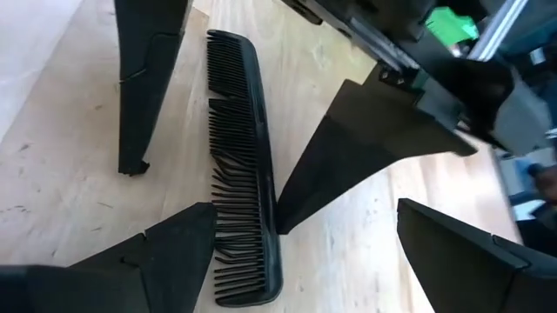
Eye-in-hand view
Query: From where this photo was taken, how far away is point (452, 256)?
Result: Around 3.0 inches
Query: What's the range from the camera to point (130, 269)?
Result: Around 2.2 inches
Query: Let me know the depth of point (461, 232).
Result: Around 3.0 inches
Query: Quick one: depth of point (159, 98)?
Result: Around 4.1 inches
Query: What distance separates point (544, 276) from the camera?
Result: Around 2.1 inches
